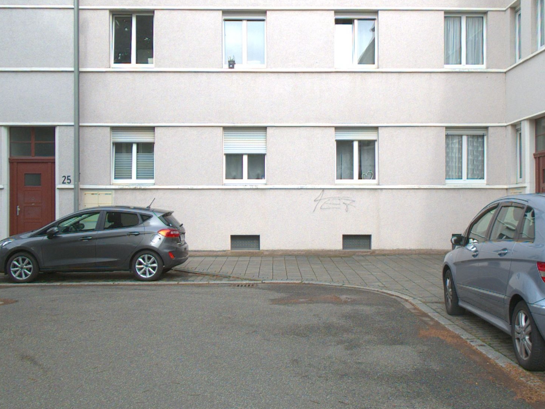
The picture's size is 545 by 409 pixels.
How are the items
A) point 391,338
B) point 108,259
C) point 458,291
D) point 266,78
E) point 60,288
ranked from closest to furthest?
point 391,338 → point 458,291 → point 60,288 → point 108,259 → point 266,78

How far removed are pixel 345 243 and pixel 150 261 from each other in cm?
611

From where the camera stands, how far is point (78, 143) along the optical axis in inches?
628

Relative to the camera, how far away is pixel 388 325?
7.56 meters

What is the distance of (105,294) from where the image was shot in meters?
10.3

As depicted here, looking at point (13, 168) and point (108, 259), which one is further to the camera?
point (13, 168)

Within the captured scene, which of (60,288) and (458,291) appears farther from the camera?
(60,288)

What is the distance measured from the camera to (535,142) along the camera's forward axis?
14952 millimetres

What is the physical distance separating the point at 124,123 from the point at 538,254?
41.7 ft

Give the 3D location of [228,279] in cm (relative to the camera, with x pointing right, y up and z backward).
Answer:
(-91, -146, -1224)

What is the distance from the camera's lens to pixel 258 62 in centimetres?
1653

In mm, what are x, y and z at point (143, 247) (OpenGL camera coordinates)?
(-2584, -815, -12113)

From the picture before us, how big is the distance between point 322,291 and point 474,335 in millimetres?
3719

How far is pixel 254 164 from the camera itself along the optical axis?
1656 cm

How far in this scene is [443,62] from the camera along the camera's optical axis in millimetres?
16234

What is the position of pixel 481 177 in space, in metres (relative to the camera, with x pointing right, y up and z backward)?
(5.81, 0.73, -16.59)

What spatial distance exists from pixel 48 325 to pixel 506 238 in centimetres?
553

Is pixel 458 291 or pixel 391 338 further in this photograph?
pixel 458 291

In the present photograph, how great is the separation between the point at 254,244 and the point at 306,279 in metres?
4.57

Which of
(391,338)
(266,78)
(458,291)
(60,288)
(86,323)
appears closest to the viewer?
(391,338)

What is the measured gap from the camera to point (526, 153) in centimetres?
1565

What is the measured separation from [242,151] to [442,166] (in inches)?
216

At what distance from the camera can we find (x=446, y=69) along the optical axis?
1645cm
